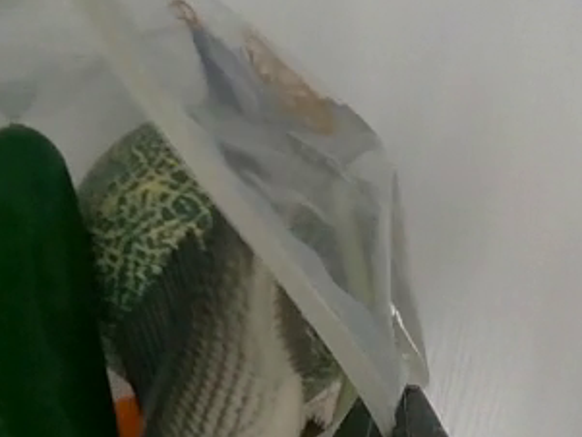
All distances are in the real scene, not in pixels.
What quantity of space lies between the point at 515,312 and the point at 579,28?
15.6 centimetres

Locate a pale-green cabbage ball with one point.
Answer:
(149, 223)

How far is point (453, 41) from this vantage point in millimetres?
389

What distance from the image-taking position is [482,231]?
37.7 cm

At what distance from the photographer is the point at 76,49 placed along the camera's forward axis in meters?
0.37

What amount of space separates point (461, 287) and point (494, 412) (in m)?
0.07

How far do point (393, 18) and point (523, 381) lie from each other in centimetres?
19.5

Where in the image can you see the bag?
[275, 155]

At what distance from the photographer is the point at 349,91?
1.251 feet

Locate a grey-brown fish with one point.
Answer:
[227,387]

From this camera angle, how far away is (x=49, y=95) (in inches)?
14.54

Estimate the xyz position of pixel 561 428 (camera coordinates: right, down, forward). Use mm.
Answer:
(138, 107, 366)

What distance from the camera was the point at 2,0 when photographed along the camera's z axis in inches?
14.68

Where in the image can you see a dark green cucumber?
(14, 349)

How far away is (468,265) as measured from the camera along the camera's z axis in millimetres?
374

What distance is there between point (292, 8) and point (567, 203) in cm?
17.0

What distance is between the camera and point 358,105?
381mm

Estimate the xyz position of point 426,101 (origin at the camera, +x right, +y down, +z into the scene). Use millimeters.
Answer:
(69, -59, 384)
